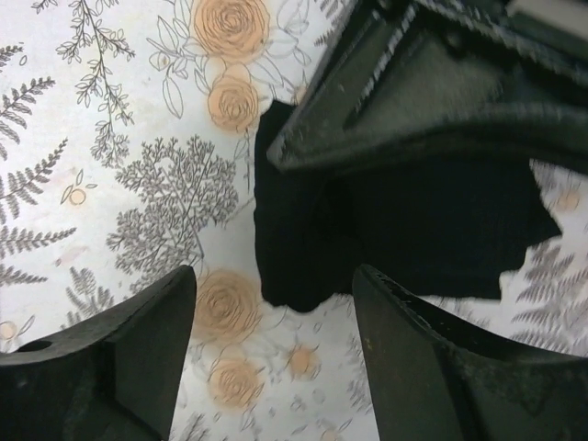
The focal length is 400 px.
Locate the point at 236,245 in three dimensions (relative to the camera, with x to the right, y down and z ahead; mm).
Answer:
(-30, 13, 208)

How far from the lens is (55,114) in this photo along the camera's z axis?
0.608 feet

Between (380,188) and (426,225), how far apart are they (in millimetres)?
33

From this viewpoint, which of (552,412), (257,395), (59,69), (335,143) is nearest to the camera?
(552,412)

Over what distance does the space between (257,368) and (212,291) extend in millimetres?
49

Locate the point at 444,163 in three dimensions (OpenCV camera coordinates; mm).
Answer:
(80, -30, 215)

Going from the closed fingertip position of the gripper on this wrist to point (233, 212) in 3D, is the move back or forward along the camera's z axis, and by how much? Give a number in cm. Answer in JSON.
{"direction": "forward", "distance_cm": 5.8}

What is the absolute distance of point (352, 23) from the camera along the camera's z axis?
0.151 m

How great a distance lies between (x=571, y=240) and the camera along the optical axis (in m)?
0.254

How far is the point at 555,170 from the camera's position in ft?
0.817

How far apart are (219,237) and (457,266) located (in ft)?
0.425

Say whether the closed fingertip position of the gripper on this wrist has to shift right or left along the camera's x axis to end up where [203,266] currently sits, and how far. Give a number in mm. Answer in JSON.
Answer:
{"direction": "left", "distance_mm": 39}

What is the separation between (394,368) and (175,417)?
15.6 centimetres

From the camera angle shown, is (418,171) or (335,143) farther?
(418,171)

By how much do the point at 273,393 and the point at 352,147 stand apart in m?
0.141

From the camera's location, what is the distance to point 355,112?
0.505ft

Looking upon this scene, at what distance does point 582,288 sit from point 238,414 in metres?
0.227

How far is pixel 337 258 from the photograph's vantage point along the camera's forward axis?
20.6 cm

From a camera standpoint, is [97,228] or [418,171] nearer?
[97,228]

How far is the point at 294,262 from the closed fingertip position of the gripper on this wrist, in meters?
0.050

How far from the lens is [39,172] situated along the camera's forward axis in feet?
0.606

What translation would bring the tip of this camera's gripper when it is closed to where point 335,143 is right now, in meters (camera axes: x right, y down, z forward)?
(0.024, -0.050, 0.010)

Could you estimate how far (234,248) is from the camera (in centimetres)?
20.8

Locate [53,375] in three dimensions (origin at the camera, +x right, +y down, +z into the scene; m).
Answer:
(-0.033, 0.022, 0.053)

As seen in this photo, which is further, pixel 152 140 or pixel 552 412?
pixel 152 140

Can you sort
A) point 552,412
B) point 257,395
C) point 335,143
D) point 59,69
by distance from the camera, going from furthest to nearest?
point 257,395
point 59,69
point 335,143
point 552,412

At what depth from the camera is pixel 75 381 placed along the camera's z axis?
5.8cm
